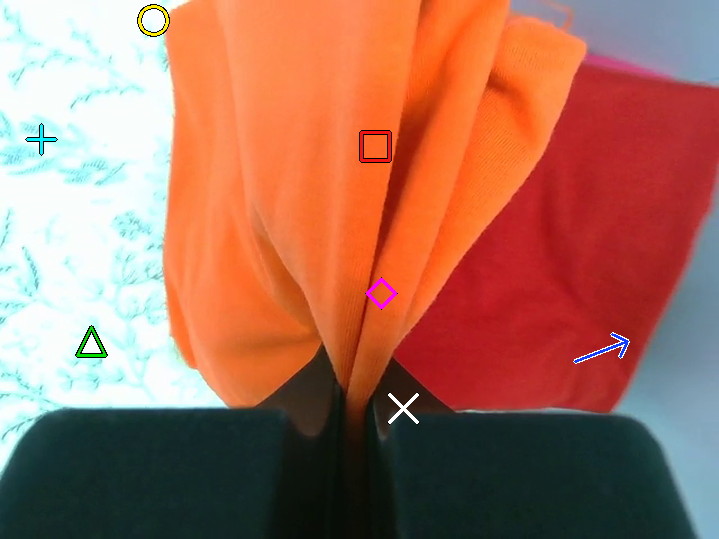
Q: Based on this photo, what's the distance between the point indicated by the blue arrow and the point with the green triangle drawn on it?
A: 13.0 in
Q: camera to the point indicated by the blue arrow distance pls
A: 10.6 in
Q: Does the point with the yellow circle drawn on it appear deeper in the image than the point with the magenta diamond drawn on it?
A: yes
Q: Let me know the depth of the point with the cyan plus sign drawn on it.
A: 9.9 in
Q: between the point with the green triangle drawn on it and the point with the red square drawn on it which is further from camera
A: the point with the green triangle drawn on it
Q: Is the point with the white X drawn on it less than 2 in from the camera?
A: no
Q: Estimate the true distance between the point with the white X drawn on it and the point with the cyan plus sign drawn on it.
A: 10.9 in
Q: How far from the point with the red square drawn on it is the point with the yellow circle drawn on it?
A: 9.6 in
